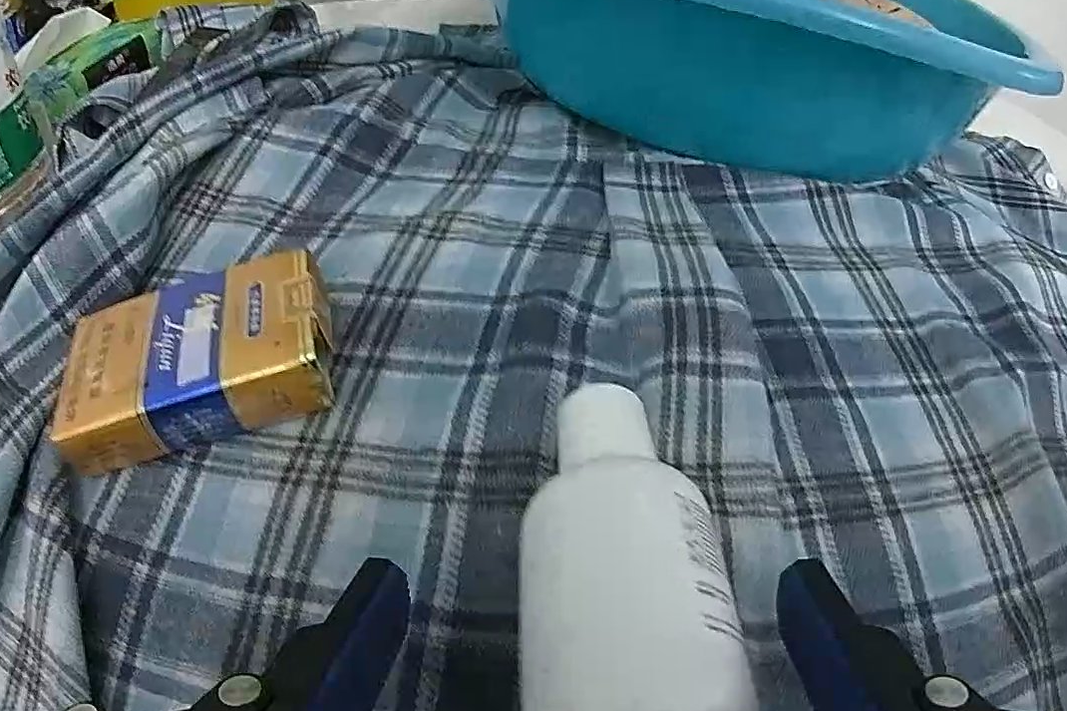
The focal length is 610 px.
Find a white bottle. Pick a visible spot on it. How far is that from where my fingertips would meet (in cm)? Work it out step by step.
Where the fingertips would meet: at (591, 563), depth: about 13.1 cm
White bottle: at (625, 649), depth: about 8.8 cm
Forward = object depth - fingertip depth = 8.8 - 13.1 = -4.3 cm
Right of the fingertips: about 0.5 cm
Down from the fingertips: about 0.3 cm
Straight-line distance = sqrt(forward^2 + right^2 + down^2) = sqrt((-4.3)^2 + 0.5^2 + 0.3^2) = 4.3 cm
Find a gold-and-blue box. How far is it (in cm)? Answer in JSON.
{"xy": [196, 360], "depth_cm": 13.9}
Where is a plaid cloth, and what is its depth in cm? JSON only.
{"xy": [894, 330], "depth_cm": 20.4}
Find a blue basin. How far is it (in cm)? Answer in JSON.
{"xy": [735, 71], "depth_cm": 19.6}
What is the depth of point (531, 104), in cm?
28.1
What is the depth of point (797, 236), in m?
0.233
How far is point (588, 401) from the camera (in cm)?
14.4
